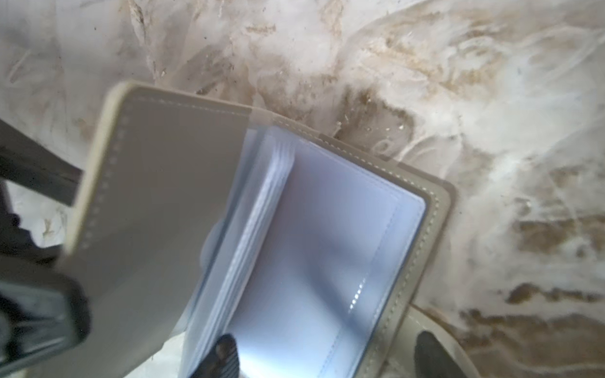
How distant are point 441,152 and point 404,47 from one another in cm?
4.2

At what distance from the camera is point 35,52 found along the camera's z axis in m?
0.27

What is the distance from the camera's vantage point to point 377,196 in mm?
122

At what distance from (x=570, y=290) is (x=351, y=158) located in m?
0.08

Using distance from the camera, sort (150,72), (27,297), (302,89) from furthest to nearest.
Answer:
(150,72) → (302,89) → (27,297)

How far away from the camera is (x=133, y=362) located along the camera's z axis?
131 millimetres

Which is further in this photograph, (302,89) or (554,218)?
(302,89)

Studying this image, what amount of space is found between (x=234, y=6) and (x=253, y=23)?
17 mm

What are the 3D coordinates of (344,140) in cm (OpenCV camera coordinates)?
(1.8, -1.9, 13.4)

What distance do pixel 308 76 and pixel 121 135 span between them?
0.09 meters

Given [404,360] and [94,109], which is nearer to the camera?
[404,360]

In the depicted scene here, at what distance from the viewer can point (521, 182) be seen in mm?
102

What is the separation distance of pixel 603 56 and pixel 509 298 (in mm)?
77

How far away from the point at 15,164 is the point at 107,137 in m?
0.06

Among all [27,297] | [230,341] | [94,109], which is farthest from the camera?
[94,109]

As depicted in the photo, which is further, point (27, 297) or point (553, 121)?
point (553, 121)

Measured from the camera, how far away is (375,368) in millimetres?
124

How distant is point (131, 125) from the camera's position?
77 millimetres

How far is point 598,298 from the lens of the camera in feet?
0.30

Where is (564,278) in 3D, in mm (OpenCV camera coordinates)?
(81, 26, 96)

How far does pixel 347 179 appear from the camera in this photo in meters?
0.13

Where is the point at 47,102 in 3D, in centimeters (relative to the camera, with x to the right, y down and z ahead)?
(-19.0, -6.2, 25.6)

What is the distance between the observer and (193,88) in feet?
0.59
